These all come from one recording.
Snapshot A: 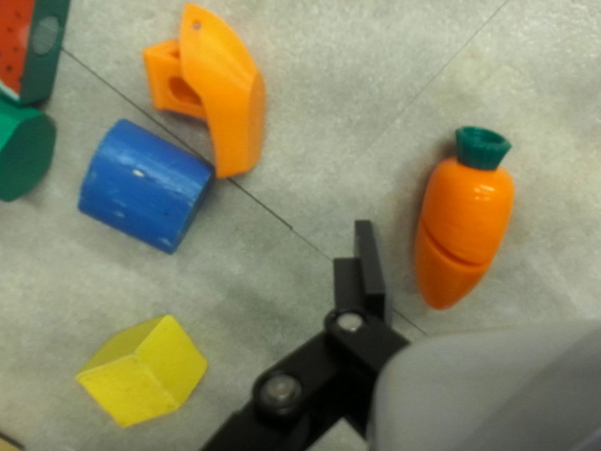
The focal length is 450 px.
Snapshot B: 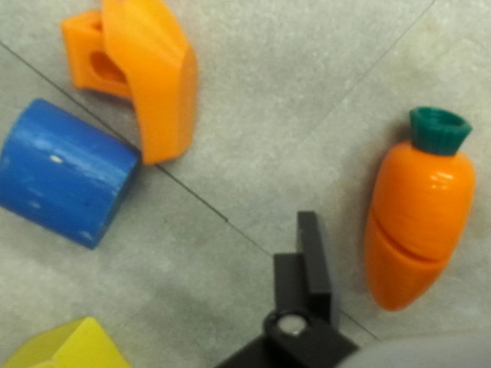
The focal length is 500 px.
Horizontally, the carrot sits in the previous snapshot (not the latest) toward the right.
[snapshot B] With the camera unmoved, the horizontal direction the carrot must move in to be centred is left.
